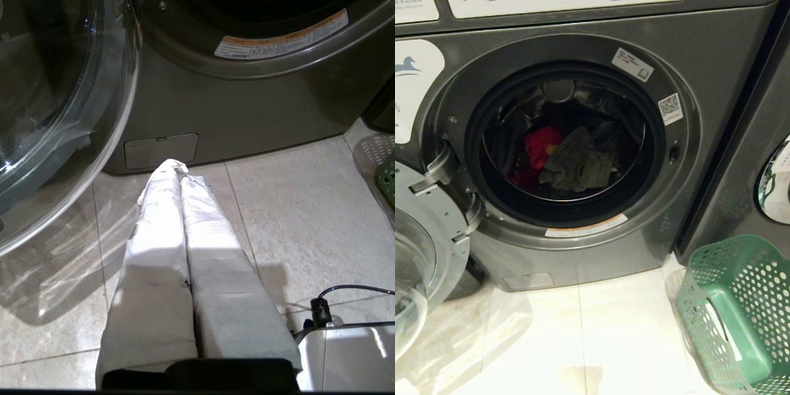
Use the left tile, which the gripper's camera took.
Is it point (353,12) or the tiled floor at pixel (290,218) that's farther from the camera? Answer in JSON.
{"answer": "tiled floor at pixel (290,218)"}

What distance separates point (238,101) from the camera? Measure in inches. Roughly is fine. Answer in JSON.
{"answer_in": 29}

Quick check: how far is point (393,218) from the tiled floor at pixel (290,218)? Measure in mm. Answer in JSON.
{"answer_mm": 245}

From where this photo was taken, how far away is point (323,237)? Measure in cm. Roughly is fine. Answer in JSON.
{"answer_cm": 88}

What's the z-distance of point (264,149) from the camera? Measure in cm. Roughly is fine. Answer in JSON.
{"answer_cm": 94}

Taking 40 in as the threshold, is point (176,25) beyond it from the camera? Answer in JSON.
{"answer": false}

